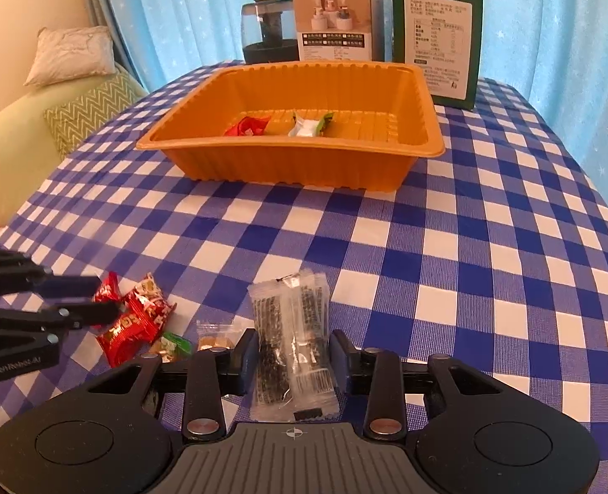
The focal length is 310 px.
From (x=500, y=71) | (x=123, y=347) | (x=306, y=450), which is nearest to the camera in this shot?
(x=306, y=450)

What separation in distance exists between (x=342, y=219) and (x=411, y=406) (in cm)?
15.6

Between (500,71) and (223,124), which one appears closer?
(223,124)

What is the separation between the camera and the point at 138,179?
33.6 cm

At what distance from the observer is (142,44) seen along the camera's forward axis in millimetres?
1072

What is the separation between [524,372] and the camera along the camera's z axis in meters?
0.148

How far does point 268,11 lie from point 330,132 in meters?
0.367

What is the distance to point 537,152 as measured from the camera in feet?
1.002

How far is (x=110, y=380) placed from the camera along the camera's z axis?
66 millimetres

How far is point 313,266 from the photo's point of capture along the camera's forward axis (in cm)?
22.4

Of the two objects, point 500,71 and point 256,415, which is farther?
point 500,71

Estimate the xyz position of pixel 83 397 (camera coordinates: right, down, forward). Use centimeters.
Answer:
(-5.3, 3.5, 5.4)

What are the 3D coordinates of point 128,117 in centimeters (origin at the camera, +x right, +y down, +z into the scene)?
(-34.2, -26.0, 50.6)

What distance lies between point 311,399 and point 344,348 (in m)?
0.035

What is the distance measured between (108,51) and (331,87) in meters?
1.341

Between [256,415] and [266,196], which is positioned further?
[266,196]

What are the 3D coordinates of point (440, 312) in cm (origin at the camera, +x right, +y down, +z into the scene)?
(8.9, 4.2, 18.7)

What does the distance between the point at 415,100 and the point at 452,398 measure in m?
0.299

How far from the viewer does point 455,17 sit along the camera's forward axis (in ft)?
0.979

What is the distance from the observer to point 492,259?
0.210 m

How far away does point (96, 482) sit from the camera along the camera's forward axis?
32 mm

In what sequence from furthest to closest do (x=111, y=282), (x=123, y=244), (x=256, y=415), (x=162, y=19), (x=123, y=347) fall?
(x=162, y=19) > (x=123, y=244) > (x=111, y=282) > (x=123, y=347) > (x=256, y=415)

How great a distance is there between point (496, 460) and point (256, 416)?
0.345 feet
